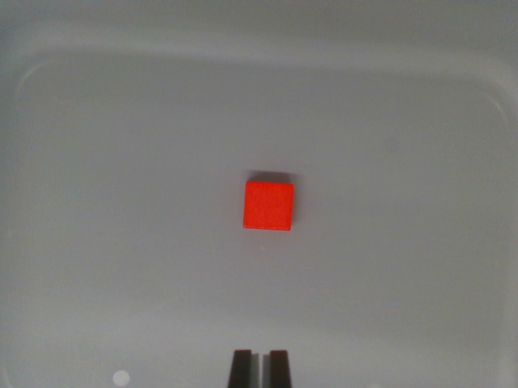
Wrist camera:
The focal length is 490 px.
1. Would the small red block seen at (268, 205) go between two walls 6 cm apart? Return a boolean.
true
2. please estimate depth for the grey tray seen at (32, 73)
Somewhere near 46 cm.
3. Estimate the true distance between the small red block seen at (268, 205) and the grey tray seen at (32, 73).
25 cm or so.
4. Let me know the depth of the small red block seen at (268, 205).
Depth: 45 cm.
